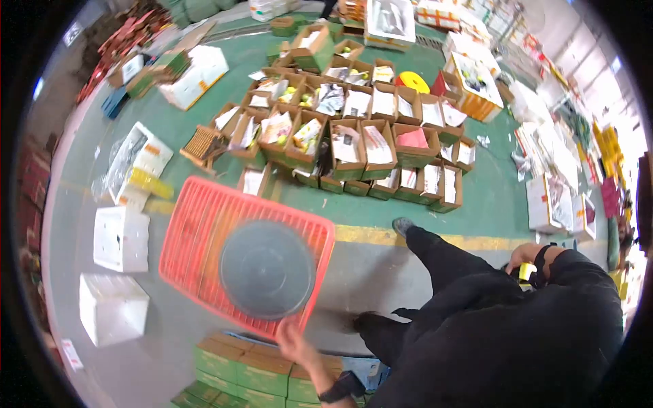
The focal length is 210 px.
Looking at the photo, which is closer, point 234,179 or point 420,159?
point 420,159

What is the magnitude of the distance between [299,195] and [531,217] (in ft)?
6.620

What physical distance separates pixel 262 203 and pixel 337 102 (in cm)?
72.6

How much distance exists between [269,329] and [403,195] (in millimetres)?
1002

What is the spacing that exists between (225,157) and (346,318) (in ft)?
4.262

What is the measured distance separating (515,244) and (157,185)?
2850mm

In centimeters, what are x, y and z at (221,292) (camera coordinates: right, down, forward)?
(-34.0, 26.5, 53.0)

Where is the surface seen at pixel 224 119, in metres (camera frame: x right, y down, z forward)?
(-0.734, -0.576, 1.183)

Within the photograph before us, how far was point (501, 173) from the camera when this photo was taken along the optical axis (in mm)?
1371

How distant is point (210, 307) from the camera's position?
1.735 ft

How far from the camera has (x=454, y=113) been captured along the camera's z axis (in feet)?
3.296

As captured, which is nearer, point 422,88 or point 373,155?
point 373,155

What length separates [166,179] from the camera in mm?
1247

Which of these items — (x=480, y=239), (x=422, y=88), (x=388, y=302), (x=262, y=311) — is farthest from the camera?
(x=422, y=88)

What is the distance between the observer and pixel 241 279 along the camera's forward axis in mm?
530

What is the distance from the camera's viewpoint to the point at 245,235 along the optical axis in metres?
0.570

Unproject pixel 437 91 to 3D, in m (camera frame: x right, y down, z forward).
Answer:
(0.810, -0.892, 1.318)

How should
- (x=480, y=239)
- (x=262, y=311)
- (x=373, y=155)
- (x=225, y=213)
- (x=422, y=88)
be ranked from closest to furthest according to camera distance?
(x=262, y=311), (x=225, y=213), (x=373, y=155), (x=480, y=239), (x=422, y=88)

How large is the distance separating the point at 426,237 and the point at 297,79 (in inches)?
41.62

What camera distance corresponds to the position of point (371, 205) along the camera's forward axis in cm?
125.2

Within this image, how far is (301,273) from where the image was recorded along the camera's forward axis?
539 mm

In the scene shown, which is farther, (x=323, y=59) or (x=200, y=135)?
(x=200, y=135)

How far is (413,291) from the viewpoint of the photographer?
42.30 inches
